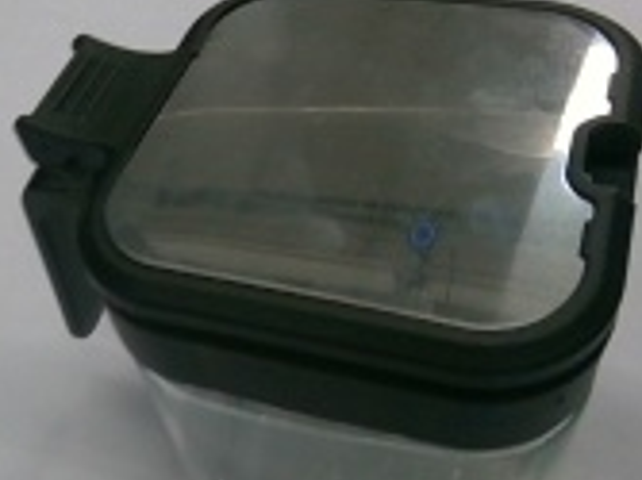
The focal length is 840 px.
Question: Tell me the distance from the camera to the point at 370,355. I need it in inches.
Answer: about 4.0in

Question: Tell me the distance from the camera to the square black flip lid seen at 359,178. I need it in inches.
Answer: about 4.7in

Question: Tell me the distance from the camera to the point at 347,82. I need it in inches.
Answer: about 5.2in

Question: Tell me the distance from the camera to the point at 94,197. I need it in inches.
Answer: about 4.7in

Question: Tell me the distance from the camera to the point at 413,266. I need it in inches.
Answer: about 4.2in

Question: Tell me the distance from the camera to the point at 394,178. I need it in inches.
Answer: about 4.6in

